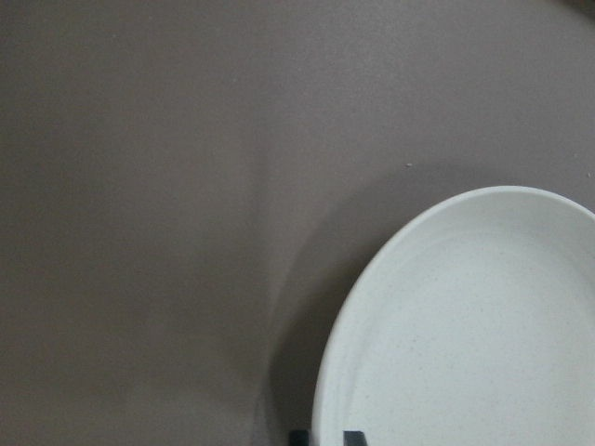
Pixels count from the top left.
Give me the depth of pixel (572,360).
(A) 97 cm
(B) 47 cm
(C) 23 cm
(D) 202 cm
(C) 23 cm

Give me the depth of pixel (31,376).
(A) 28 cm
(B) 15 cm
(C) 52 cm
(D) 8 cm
(B) 15 cm

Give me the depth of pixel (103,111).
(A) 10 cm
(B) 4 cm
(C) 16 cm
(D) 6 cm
(C) 16 cm

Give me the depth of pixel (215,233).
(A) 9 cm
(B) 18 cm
(B) 18 cm

